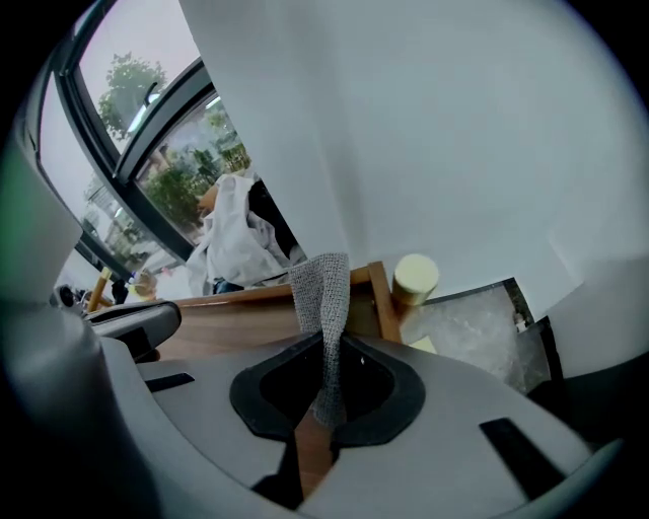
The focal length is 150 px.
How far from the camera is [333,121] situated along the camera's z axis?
0.15m

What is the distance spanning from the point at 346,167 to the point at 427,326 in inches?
30.84

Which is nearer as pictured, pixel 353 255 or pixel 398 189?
pixel 398 189

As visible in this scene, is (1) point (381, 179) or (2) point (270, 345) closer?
(2) point (270, 345)

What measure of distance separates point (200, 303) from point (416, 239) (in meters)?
0.41

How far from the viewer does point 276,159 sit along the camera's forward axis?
0.18m

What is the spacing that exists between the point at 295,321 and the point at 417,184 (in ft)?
0.87

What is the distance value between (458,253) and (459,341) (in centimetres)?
51.2

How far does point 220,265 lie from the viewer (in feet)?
1.10

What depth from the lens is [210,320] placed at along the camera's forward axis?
0.15m

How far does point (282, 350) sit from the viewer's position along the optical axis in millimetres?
71

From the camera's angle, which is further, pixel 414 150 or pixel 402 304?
pixel 414 150

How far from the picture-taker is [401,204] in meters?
0.25

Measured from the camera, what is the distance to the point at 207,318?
0.487 feet

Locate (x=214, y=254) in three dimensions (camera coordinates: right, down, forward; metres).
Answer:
(-0.290, -0.007, 0.326)

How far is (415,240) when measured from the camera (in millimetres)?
333

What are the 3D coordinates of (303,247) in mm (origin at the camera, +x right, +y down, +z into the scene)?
(-61, -21, 327)
